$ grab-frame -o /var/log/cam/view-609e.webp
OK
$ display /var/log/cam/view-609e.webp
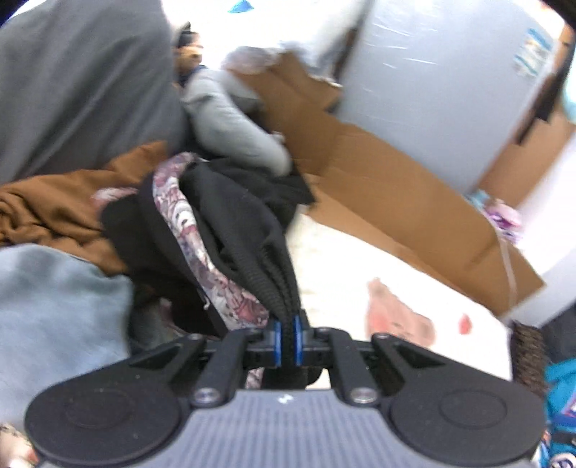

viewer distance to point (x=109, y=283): 9.5 in
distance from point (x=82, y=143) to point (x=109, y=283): 9.5 in
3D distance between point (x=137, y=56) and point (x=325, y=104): 17.9 in
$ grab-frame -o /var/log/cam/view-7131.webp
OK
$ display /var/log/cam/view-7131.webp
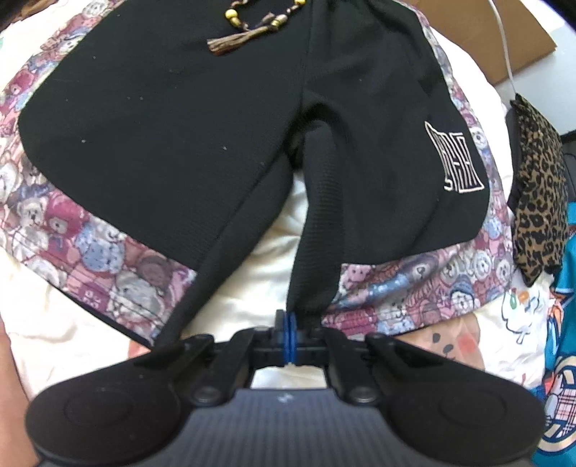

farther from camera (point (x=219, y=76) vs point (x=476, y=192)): point (x=476, y=192)
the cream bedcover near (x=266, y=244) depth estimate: 6.5 in
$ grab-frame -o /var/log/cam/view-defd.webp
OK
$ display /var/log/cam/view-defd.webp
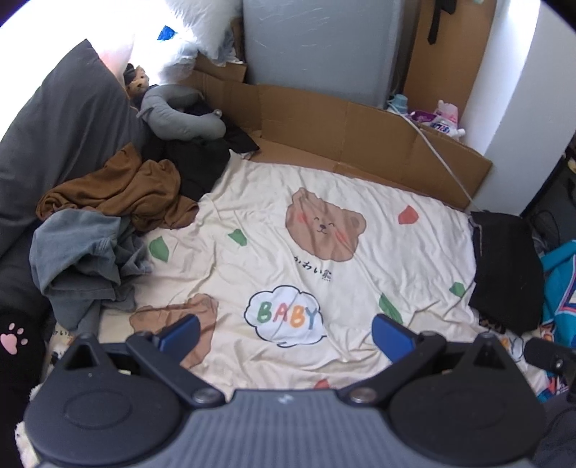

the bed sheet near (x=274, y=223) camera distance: 25.0 in
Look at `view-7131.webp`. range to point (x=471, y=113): 11.0 in
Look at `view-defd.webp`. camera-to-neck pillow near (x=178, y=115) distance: 24.0 in
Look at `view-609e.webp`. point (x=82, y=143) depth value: 11.8 in
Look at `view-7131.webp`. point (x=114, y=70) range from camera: 6.0 in
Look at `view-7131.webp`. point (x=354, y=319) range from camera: 7.3 in
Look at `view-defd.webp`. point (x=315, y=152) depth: 31.9 in
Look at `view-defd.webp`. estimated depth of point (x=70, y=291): 15.4 in
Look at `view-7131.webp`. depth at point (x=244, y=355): 3.3 in
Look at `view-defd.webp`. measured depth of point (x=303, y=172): 29.0 in
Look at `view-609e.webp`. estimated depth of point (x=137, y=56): 12.1 in
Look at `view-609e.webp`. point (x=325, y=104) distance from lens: 23.5 in
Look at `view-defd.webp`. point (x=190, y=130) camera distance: 25.0 in
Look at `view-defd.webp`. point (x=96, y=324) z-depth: 18.4 in
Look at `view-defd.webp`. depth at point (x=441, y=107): 26.2 in
